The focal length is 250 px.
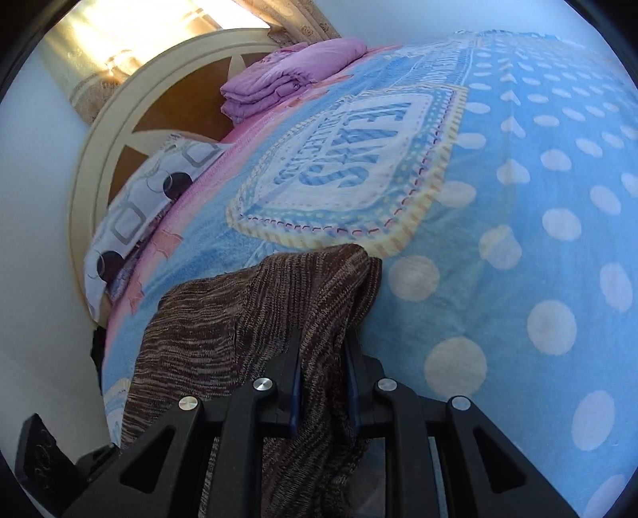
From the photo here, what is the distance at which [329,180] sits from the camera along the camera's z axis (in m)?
0.229

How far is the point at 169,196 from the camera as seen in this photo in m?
0.520

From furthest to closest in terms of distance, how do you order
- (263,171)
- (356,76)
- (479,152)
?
(356,76) → (263,171) → (479,152)

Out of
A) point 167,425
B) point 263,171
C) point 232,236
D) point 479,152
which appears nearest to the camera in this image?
point 167,425

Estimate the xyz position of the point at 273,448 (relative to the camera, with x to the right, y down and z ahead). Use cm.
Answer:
(-2.0, 7.1, 8.0)

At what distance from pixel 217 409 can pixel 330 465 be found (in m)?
0.051

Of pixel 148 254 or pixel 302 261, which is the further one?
pixel 148 254

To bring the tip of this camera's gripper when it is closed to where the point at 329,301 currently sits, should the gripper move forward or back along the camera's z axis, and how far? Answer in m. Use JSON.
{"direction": "back", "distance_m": 0.028}

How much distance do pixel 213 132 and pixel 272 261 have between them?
1002 millimetres

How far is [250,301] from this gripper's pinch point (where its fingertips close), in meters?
0.046

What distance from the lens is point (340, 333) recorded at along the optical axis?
98 mm

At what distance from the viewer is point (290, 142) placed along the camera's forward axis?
0.352 m

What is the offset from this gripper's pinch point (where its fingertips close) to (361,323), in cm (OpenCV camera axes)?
(2.0, -1.0, 0.1)

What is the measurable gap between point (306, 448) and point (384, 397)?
0.130 ft

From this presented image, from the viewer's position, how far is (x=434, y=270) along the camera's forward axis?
125 millimetres

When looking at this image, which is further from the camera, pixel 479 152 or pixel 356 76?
pixel 356 76

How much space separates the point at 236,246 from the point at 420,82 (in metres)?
0.361

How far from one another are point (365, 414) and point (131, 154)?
3.400ft

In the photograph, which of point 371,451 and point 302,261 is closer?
point 371,451

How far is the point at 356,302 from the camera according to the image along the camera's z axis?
0.115 meters

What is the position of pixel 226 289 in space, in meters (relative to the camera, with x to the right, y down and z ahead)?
(-0.065, 0.010, 0.158)

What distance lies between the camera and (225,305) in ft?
0.476

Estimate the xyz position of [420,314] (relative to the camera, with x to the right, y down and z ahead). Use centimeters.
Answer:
(5.0, 2.0, 11.6)

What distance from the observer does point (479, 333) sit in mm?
96

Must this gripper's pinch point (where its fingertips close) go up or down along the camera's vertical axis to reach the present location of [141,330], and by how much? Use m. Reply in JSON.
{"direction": "down", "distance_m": 0.042}

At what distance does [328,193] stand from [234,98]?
2.882 ft

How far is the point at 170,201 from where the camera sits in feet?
1.724
